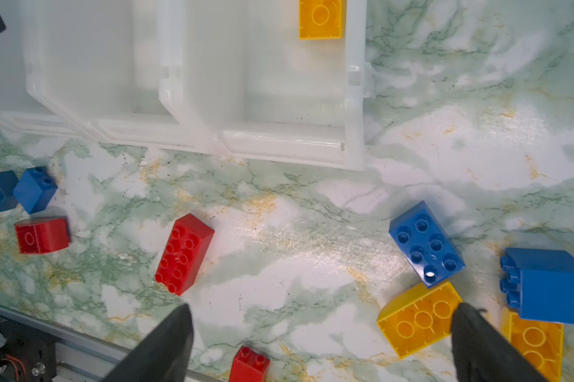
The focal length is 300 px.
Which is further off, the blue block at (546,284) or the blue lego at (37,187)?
I think the blue lego.
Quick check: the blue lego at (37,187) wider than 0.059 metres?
no
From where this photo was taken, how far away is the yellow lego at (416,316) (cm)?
Somewhere near 22.6 centimetres.
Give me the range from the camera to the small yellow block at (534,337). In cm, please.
Around 20.5 centimetres.
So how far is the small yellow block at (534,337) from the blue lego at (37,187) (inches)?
Around 18.7 inches, point to point.
